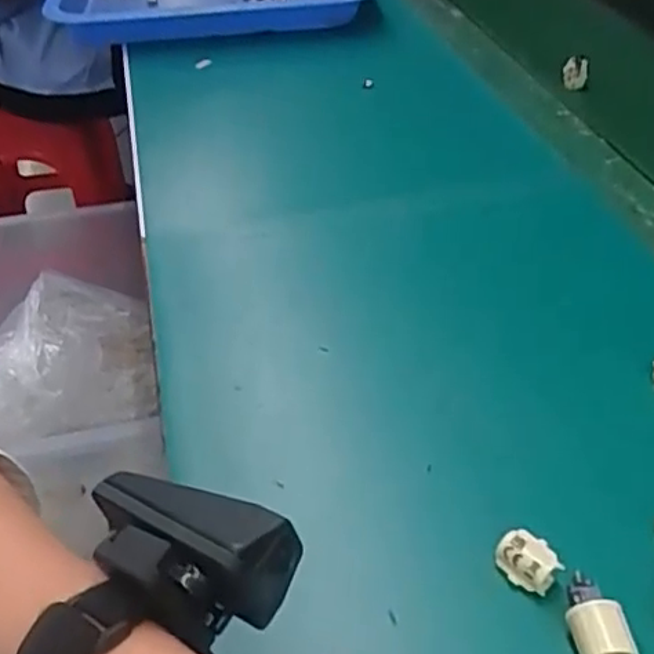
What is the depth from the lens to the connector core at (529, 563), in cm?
31.7
